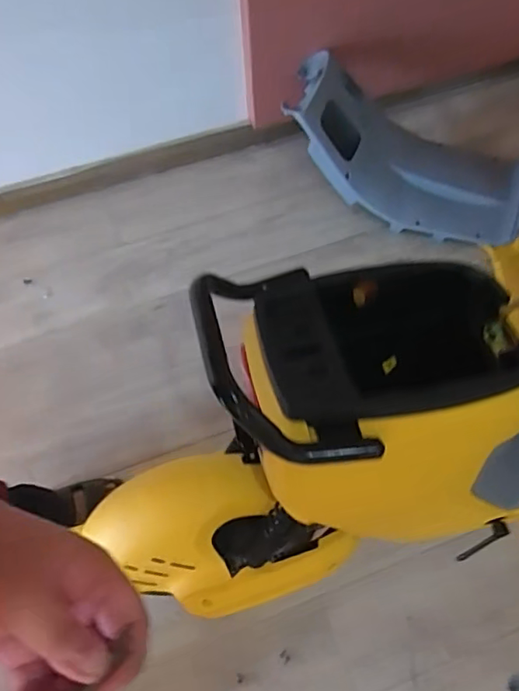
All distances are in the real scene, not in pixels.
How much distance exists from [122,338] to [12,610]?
1.16 meters

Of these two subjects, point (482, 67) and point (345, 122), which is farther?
point (482, 67)

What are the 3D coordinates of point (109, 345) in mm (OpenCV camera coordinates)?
(-361, 3, 1381)

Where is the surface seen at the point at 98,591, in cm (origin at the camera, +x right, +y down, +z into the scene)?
(-8.3, 12.8, 28.6)

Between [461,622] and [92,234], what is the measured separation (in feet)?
4.16

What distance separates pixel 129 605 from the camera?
0.28 metres

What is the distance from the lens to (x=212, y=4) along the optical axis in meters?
1.29

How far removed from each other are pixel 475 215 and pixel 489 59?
537 millimetres

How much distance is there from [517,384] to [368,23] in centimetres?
116.2

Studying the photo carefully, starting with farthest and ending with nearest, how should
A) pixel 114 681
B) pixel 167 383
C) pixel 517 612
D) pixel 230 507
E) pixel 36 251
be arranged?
pixel 36 251 > pixel 167 383 > pixel 517 612 > pixel 230 507 > pixel 114 681

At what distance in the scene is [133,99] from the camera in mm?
1443

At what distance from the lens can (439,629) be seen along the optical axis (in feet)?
3.43

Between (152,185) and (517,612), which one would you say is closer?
(517,612)

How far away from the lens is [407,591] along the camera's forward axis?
1.07 m

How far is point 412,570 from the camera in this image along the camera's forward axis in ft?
3.56

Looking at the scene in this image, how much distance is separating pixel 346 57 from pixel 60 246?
0.89 meters

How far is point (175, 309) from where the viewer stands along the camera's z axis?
1424mm

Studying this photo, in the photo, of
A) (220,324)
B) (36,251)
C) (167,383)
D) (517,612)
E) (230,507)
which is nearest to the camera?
(220,324)

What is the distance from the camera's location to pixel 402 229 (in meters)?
1.46

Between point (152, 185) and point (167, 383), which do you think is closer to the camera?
point (167, 383)

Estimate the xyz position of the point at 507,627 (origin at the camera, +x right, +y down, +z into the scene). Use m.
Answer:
(0.483, 0.550, 1.031)

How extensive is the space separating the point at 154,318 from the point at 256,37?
724 mm

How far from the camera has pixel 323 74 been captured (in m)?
1.38
